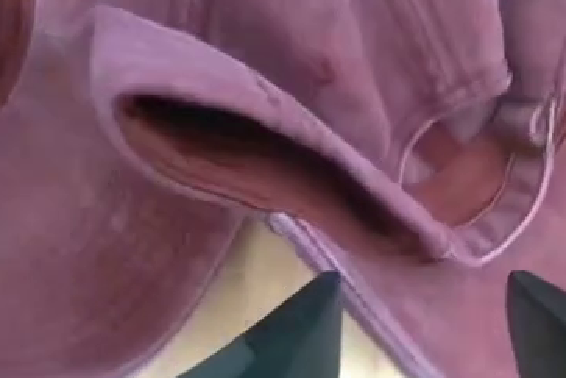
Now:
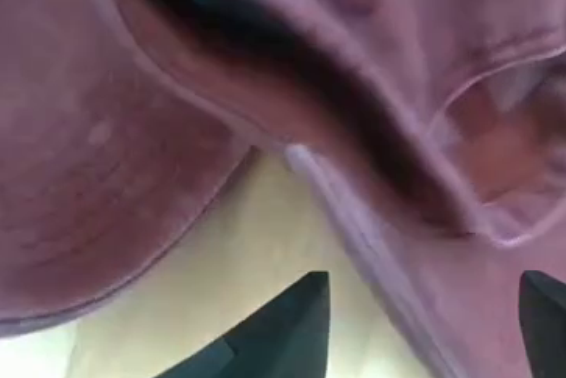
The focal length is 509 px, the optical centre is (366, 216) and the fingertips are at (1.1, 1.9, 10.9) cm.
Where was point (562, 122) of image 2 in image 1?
[518, 146]
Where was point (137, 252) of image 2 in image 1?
[165, 319]
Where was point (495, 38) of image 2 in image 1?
[445, 83]
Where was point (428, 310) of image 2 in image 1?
[412, 335]
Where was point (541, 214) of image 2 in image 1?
[509, 230]
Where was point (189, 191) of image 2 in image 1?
[200, 258]
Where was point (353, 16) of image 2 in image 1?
[316, 86]
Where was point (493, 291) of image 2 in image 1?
[472, 305]
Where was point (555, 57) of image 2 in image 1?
[502, 91]
